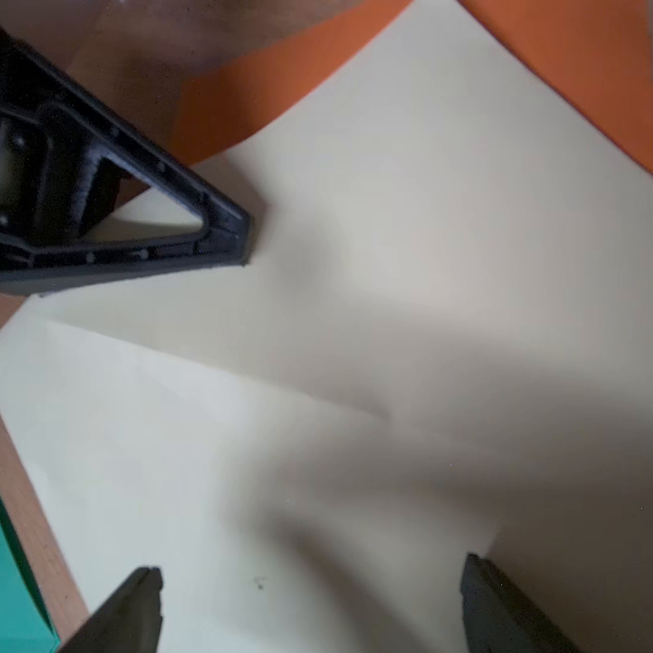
Q: By how much should the gripper move forward to bring its tips level with the cream paper at pixel (406, 249)?
A: Measured along the approach axis, the fingertips are short of the cream paper at pixel (406, 249) by 6.0 cm.
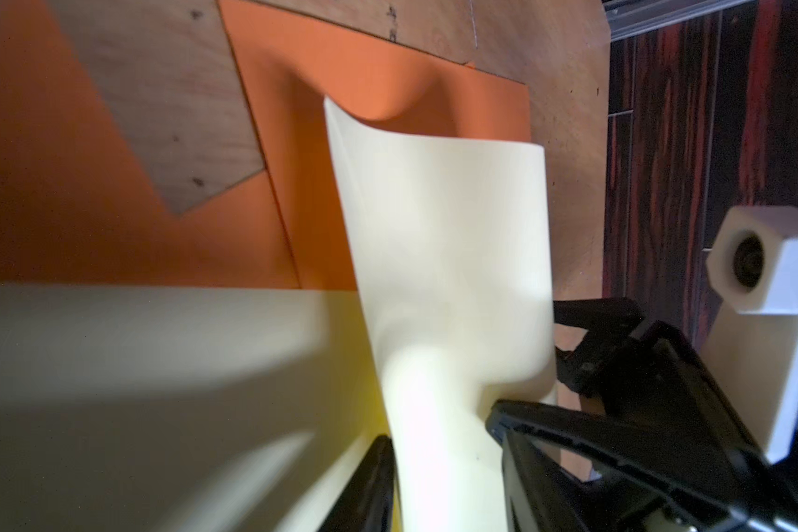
Q: By how much should the gripper move forward to bring its tips level with the cream sheet at pixel (445, 231)?
A: Measured along the approach axis, the fingertips are short of the cream sheet at pixel (445, 231) by 3.6 cm.
